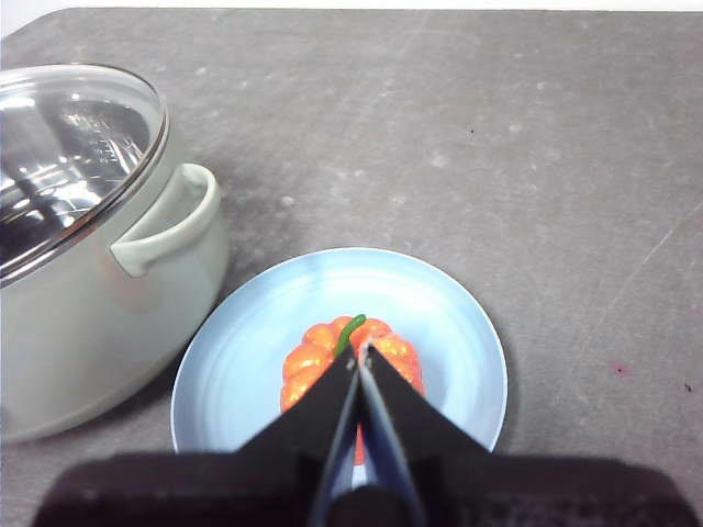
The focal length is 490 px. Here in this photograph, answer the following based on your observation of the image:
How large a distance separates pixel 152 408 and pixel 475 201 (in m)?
0.294

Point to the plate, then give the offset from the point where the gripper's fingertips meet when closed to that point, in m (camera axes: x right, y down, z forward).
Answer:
(439,318), offset (0.055, 0.013, 0.205)

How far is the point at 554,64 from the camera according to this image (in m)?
0.555

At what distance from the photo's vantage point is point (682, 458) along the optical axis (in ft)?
0.879

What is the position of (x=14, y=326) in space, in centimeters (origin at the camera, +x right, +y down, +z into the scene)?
(-16.4, 3.1, 23.5)

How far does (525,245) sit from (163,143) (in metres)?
0.266

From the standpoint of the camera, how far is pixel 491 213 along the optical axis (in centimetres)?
41.1

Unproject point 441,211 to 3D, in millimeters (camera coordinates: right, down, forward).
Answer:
(68, -43, 420)

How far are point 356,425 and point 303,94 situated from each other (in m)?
0.526

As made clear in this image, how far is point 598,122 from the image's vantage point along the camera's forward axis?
473mm

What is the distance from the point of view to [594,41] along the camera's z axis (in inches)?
22.79

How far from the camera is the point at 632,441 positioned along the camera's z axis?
27.7cm

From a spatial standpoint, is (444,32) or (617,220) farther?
(444,32)

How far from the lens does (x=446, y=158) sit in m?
0.466

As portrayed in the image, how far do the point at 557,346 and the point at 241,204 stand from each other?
0.964 ft

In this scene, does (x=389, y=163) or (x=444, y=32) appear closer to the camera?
(x=389, y=163)

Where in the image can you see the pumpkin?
(314, 368)

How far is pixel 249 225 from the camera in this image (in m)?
0.436

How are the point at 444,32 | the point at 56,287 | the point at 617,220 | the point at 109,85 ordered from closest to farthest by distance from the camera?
the point at 56,287 → the point at 109,85 → the point at 617,220 → the point at 444,32
